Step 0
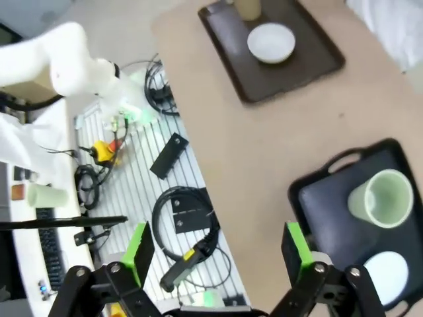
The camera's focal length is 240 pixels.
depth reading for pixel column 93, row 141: 89 centimetres
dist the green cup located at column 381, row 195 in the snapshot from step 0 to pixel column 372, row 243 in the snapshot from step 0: 12 centimetres
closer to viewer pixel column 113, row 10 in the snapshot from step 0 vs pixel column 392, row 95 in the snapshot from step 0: pixel column 392, row 95 in the snapshot from step 0
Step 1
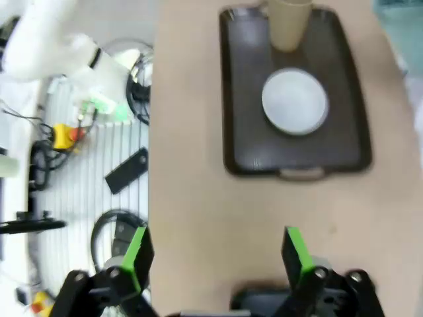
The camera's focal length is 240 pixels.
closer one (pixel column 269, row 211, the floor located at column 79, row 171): pixel column 269, row 211
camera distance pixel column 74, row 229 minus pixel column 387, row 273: 28 centimetres
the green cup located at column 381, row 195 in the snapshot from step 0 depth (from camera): 39 centimetres
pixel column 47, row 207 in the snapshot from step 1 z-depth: 67 centimetres
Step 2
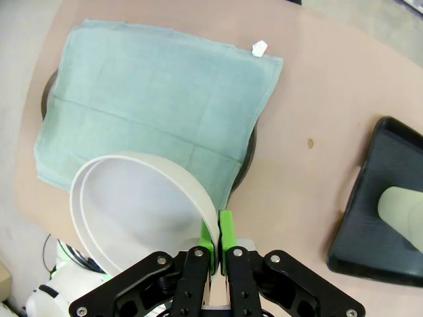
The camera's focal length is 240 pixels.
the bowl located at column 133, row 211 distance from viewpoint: 17 centimetres
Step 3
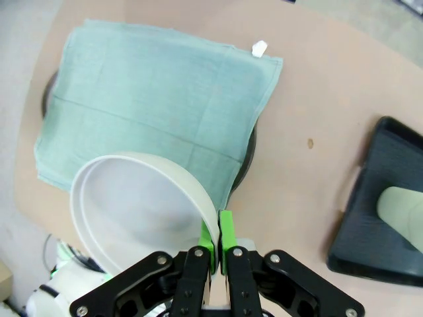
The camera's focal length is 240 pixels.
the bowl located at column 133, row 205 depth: 17 centimetres
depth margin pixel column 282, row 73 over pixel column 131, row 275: 28 centimetres
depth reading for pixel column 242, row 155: 36 centimetres
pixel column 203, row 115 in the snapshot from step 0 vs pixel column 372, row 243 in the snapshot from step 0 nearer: pixel column 372, row 243 in the snapshot from step 0
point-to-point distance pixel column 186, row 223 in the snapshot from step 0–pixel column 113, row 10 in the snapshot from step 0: 265 centimetres
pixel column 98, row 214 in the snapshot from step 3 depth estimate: 17 centimetres
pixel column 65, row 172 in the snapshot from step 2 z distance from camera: 40 centimetres
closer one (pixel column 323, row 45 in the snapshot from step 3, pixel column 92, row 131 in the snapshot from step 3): pixel column 323, row 45 in the snapshot from step 3
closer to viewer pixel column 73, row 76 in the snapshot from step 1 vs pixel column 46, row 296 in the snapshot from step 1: pixel column 73, row 76 in the snapshot from step 1
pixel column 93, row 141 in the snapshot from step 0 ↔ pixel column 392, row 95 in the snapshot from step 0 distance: 103 centimetres
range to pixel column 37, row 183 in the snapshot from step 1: 65 centimetres
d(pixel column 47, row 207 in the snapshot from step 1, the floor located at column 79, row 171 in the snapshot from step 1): 19 centimetres
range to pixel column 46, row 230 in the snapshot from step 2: 45 centimetres
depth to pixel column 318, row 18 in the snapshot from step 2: 35 centimetres
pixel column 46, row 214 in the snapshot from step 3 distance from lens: 45 centimetres
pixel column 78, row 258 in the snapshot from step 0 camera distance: 75 centimetres
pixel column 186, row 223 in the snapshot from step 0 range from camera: 69 centimetres
